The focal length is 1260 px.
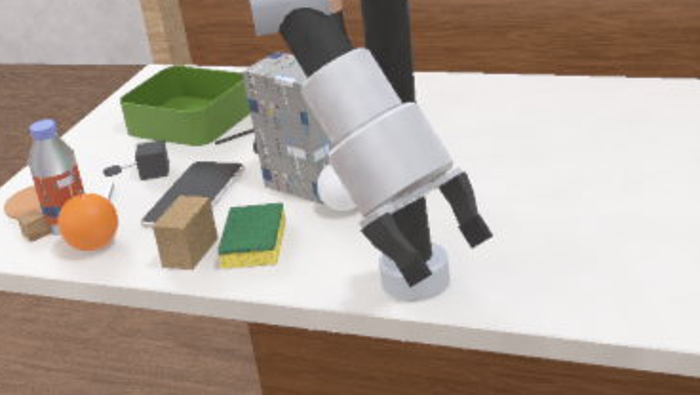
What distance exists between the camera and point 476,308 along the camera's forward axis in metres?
1.295

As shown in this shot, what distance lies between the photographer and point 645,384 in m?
2.150

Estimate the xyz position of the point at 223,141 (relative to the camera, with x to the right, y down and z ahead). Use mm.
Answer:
(-173, -77, 1719)

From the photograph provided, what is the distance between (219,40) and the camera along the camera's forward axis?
6.960ft

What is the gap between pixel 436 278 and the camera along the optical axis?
1.314 m

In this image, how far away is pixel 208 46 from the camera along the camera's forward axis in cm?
213.6

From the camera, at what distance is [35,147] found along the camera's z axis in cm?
151.2

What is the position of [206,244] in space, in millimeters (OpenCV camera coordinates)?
(-167, 54, 1464)

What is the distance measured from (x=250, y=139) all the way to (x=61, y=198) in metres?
0.299

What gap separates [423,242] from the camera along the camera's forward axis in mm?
1308

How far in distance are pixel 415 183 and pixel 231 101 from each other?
2.726 ft

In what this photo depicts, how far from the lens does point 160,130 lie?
1.744 meters

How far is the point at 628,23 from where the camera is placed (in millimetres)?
1840

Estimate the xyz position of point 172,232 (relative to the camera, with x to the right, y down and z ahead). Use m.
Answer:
(-0.201, 0.040, 1.419)
